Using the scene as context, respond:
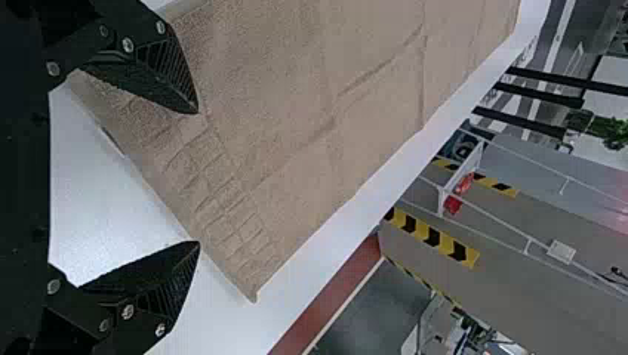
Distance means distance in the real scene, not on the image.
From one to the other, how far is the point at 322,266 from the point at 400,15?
0.394 metres

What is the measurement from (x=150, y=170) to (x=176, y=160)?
2.3 centimetres

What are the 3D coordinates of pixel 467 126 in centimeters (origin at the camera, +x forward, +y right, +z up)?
(288.7, 133.8, 44.9)

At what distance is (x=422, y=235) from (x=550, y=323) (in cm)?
86.7

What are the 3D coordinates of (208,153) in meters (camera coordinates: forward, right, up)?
(0.293, -0.101, 0.021)

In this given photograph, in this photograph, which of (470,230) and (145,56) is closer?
(145,56)

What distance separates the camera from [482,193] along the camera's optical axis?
2353 millimetres

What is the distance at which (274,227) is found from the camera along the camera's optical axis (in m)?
0.406

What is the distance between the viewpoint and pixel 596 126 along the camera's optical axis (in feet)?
28.731

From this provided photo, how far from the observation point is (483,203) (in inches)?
90.29

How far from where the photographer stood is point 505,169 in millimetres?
2448

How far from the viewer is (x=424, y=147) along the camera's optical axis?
649 millimetres

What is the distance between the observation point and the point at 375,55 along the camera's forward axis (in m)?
0.406

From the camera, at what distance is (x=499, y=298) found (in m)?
2.076

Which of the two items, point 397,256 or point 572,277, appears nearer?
point 572,277

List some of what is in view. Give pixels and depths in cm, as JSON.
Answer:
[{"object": "towel", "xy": [319, 111], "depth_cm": 37.7}]

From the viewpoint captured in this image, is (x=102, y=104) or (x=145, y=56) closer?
(x=145, y=56)

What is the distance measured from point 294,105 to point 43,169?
262mm
